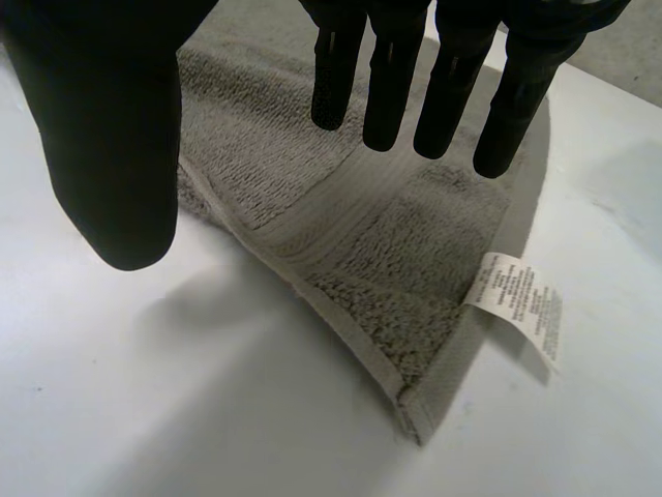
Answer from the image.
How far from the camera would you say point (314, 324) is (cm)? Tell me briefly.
Somewhere near 18.0 cm.
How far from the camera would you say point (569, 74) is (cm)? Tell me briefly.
About 53.2 cm from the camera.
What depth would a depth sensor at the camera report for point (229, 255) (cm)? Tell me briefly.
19.0 cm.
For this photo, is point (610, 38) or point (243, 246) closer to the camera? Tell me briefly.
It's point (243, 246).
